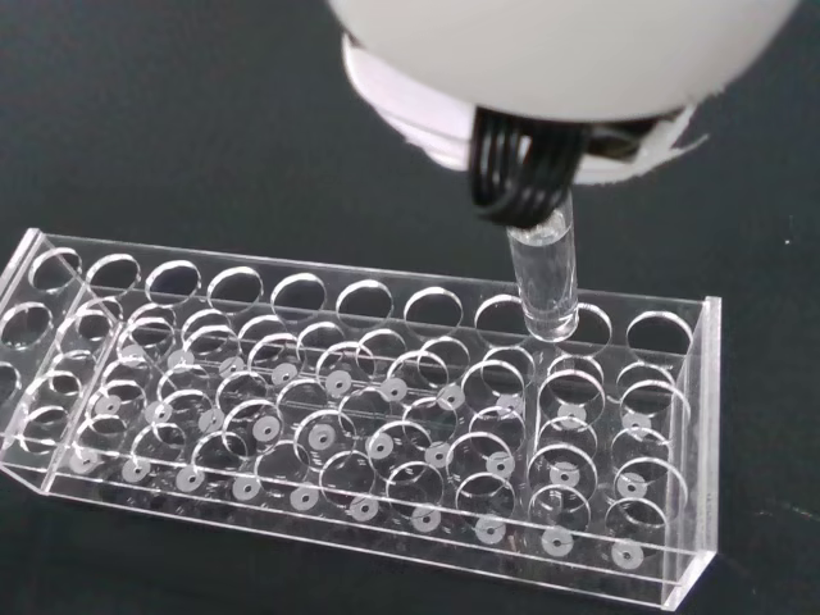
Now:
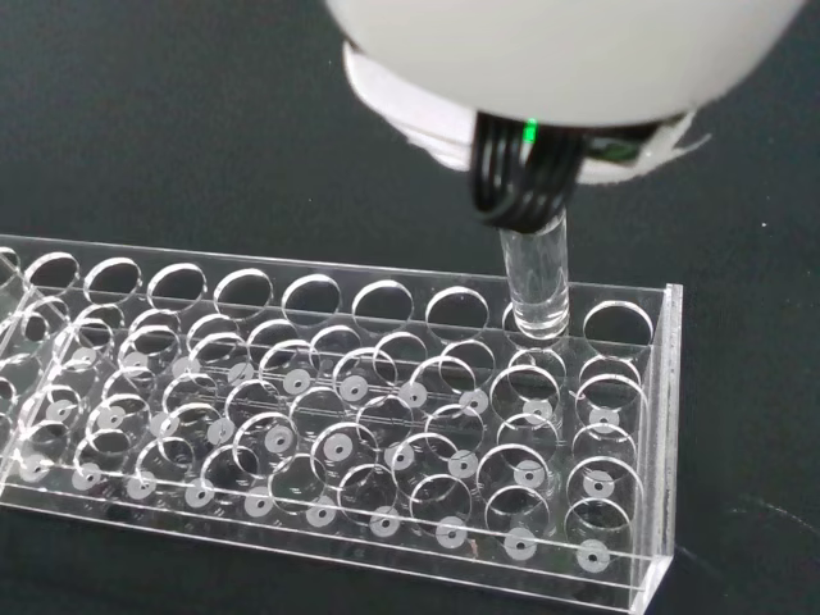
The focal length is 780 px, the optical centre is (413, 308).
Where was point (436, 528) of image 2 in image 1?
[476, 524]
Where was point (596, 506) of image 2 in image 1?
[629, 507]
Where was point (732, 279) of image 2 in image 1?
[757, 293]
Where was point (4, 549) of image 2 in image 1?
[56, 537]
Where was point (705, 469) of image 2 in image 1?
[733, 473]
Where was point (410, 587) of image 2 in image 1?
[451, 580]
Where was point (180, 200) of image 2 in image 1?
[221, 205]
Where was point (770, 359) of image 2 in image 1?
[795, 370]
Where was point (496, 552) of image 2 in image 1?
[534, 549]
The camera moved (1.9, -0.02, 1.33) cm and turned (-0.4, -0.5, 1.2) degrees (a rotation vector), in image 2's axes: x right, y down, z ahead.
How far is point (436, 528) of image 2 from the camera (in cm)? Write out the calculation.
Match in image 1: (476, 524)
Lens distortion: small
Without the rotation = (476, 524) rotated by (0.4, 0.5, -1.2) degrees = (487, 517)
Shift in x = 487 − 436 = 51 px
Pixels from centre = 487 − 413 = 74 px
Depth = (focal length × move right − pixels from centre × move ahead) / shift = (780 × 1.9 − 74 × 1.33) / 51 = (1482 − 98.42) / 51 = 1383.58 / 51 = 27.1 cm
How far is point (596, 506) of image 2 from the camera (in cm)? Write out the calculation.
Match in image 1: (629, 507)
Lens distortion: small
Without the rotation = (629, 507) rotated by (0.4, 0.5, -1.2) degrees = (640, 497)
Shift in x = 640 − 596 = 44 px
Pixels from centre = 640 − 413 = 227 px
Depth = (focal length × move right − pixels from centre × move ahead) / shift = (780 × 1.9 − 227 × 1.33) / 44 = (1482 − 301.91) / 44 = 1180.09 / 44 = 26.8 cm
